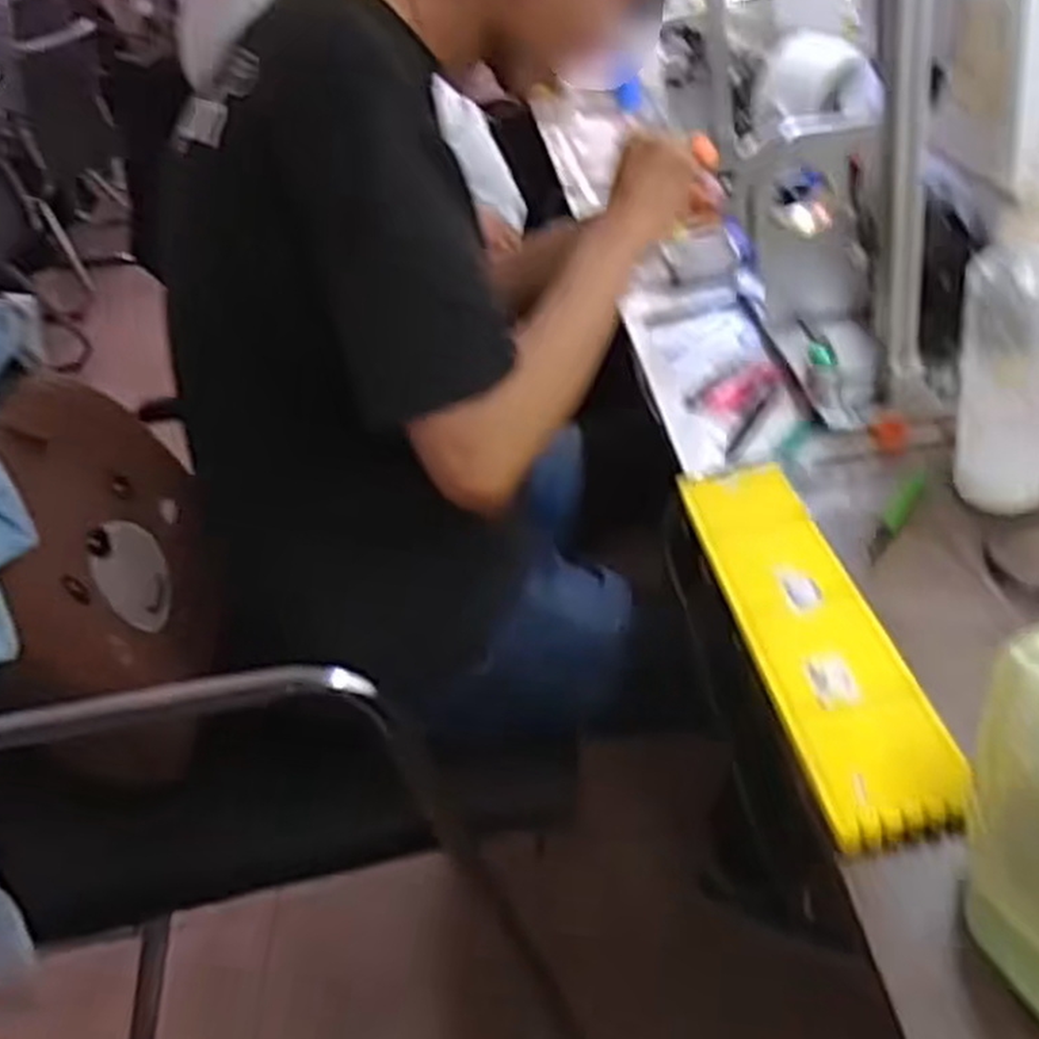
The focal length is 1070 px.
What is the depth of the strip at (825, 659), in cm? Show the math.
Endpoints: (744, 466), (915, 840)
Physical size ≈ 26.2 cm
Apparent size = √((915 − 744)² + (840 − 466)²) = 411 px
Depth = focal length × physical size ÷ apparent size = 1070 × 26.2 ÷ 411 = 68.2 cm
